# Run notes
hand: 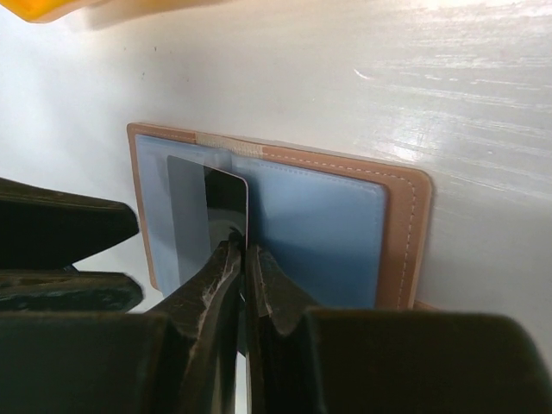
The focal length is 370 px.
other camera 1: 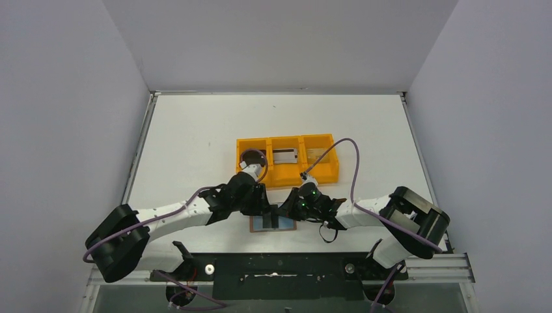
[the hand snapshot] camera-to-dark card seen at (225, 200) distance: 156 mm.
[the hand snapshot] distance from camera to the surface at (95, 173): 254 mm.
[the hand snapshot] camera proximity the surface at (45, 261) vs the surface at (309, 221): The surface at (309, 221).
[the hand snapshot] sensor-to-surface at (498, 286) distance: 100 mm.
